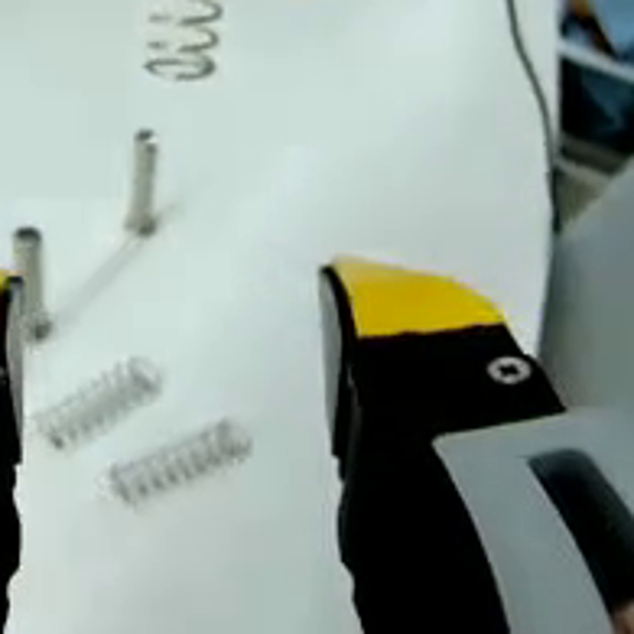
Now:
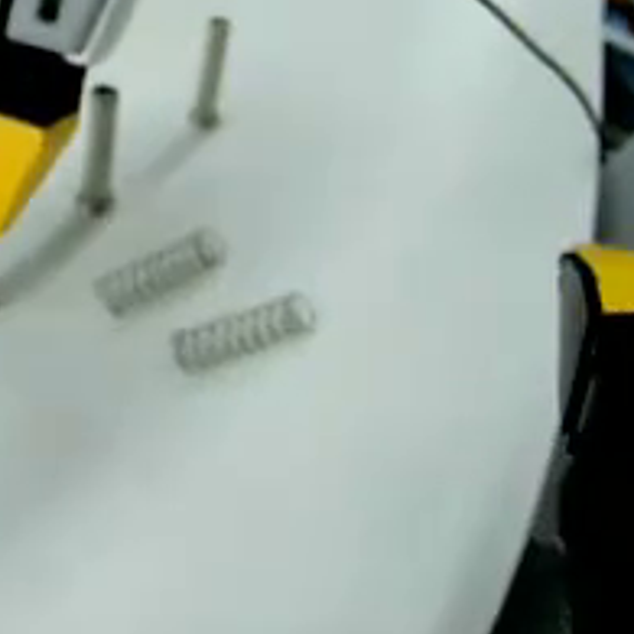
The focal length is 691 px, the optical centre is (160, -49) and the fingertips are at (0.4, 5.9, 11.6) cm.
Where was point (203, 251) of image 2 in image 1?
[139, 376]
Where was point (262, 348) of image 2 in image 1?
[199, 477]
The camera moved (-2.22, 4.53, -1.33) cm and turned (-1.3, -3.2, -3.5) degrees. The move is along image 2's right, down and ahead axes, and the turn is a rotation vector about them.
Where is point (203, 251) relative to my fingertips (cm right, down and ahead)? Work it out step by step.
Same point in image 1: (139, 376)
Lens distortion: too large to triangulate
Estimated depth ≈ 25.3 cm
Right of the camera ≈ 1.7 cm
Down from the camera ≈ 11.8 cm
From the fingertips = (right, down, depth) − fingertips = (1.7, 11.8, 25.3) − (0.4, 5.9, 11.6) = (1.3, 5.9, 13.7) cm
Between the fingers? no
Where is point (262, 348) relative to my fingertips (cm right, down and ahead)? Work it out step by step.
Same point in image 1: (199, 477)
Lens distortion: too large to triangulate
Estimated depth ≈ 21.4 cm
Right of the camera ≈ 3.6 cm
Down from the camera ≈ 14.1 cm
From the fingertips = (right, down, depth) − fingertips = (3.6, 14.1, 21.4) − (0.4, 5.9, 11.6) = (3.2, 8.2, 9.8) cm
Between the fingers? no
